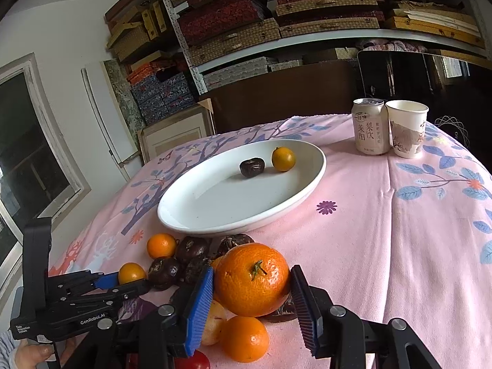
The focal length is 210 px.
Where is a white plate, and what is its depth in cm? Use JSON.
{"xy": [212, 200], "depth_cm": 32.5}
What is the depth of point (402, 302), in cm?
13.0
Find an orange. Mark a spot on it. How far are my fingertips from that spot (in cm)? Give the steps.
Where the fingertips would meet: pixel (254, 275), depth ≈ 12.9 cm
Orange: pixel (252, 275), depth ≈ 10.6 cm
Forward = object depth - fingertip depth = 10.6 - 12.9 = -2.3 cm
Right of the fingertips ≈ -0.1 cm
Down from the fingertips ≈ -0.7 cm
Straight-line distance = √(forward² + right² + down²) = √((-2.3)² + (-0.1)² + (-0.7)²) = 2.4 cm
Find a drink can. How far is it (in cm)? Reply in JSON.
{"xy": [369, 112], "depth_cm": 26.4}
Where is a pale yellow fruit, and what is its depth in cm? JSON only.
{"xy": [217, 315], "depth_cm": 14.8}
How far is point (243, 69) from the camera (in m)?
1.003
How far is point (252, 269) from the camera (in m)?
0.108
